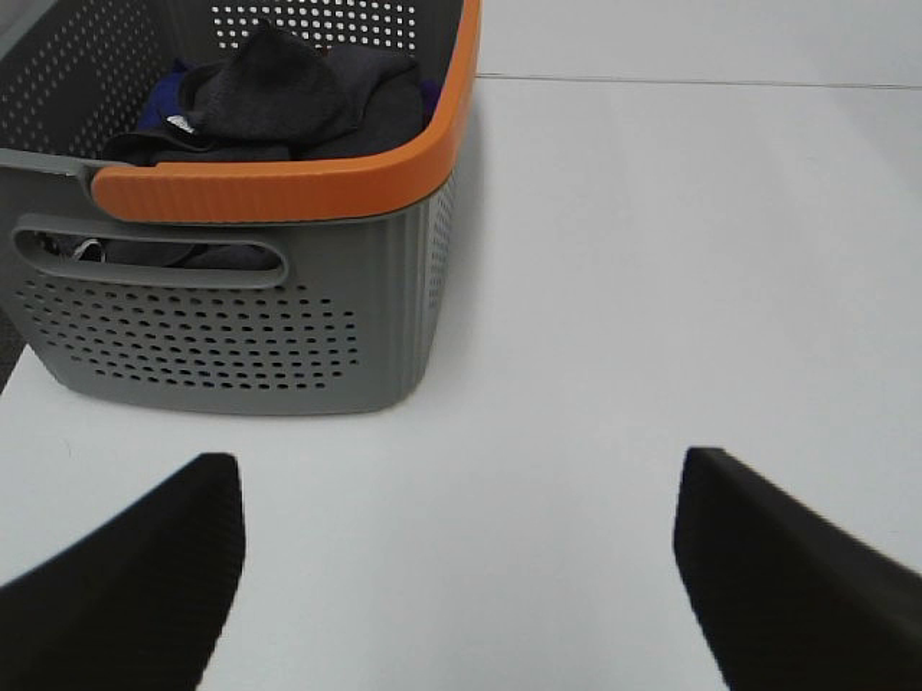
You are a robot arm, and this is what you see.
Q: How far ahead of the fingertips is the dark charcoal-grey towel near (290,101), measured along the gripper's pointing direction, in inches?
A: 14.3
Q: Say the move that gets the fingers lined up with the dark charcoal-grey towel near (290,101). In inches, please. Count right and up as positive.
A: -3.9, 1.5
